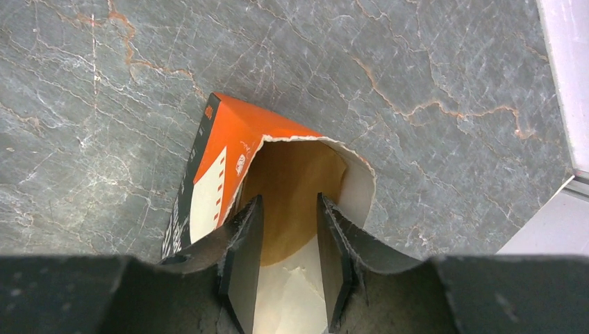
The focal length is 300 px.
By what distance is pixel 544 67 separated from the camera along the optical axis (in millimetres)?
321

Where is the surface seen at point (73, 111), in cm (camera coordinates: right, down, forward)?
(-14.0, -3.6, 19.0)

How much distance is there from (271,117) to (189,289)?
13.0 cm

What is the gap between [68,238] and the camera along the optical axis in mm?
214

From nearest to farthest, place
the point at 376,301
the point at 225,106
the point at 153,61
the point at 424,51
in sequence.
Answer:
1. the point at 376,301
2. the point at 225,106
3. the point at 153,61
4. the point at 424,51

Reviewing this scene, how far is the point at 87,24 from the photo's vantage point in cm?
17.8

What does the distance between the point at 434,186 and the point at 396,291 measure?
313 millimetres

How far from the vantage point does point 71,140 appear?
0.20 m

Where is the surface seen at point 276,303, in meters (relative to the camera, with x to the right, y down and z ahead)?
(-0.009, 0.072, 0.159)

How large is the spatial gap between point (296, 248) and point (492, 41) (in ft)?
0.91

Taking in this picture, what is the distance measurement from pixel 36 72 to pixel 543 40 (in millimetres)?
437

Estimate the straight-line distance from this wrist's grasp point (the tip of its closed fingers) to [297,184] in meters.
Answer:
0.03

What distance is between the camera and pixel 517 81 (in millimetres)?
315

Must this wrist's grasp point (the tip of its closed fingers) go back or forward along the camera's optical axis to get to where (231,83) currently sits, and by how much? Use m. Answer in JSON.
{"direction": "forward", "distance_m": 0.068}

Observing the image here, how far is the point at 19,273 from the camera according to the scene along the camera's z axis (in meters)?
0.03

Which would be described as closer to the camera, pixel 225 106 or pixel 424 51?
pixel 225 106

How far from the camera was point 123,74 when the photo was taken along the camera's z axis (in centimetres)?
19.2

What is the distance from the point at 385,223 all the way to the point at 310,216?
0.591 feet

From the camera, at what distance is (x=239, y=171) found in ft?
0.38

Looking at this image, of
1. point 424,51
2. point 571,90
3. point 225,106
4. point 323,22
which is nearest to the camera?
point 225,106

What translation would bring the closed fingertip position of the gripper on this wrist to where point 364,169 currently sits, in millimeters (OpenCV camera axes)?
(32, -16, -21)

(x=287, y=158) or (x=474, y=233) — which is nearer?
(x=287, y=158)

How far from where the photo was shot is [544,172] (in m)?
0.39

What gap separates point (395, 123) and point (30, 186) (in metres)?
0.29

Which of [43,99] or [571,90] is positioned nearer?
[43,99]

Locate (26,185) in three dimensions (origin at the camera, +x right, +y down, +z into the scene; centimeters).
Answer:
(-17.5, 1.1, 19.5)

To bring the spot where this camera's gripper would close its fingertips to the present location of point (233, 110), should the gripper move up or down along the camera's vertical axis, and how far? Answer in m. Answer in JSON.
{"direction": "up", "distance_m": 0.046}
